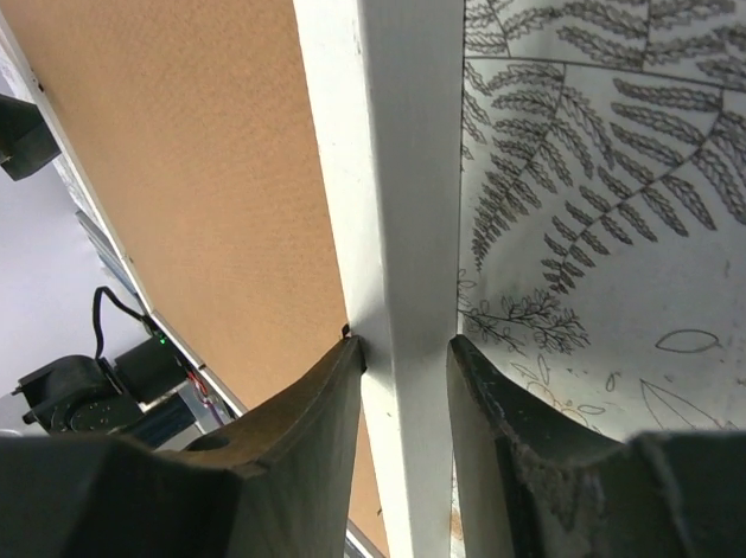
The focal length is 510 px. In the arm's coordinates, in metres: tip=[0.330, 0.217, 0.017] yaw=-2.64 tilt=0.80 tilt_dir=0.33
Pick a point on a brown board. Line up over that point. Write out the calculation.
Brown board: pixel (170, 71)
Where the gripper would land: (404, 342)
Offset right in the picture ≈ -0.122 m
Offset up in the picture ≈ 0.046 m
Picture right, in the arm's axes = (cos(yaw), sin(yaw)) = (cos(-2.64), sin(-2.64)) = (-0.877, -0.481)
Picture up, in the arm's axes = (-sin(yaw), cos(yaw)) = (0.481, -0.877)
Move = offset right × picture right + offset up × picture up = -0.122 × (-0.877, -0.481) + 0.046 × (0.481, -0.877) = (0.129, 0.018) m
Goal = tip + move = (0.330, 0.217) + (0.129, 0.018) = (0.459, 0.235) m
Distance to move = √(0.129² + 0.018²) = 0.130 m
Lined up already (within 0.02 m)? 0.130 ≥ 0.02, so no
